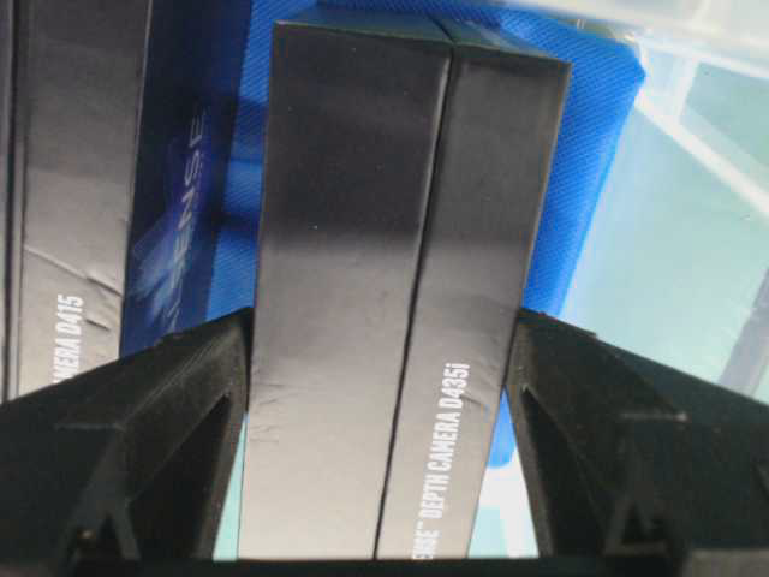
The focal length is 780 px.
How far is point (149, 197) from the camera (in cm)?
15.8
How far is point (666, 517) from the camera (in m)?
0.08
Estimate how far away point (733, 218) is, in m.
0.15
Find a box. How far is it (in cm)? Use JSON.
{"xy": [358, 78], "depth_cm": 12.2}
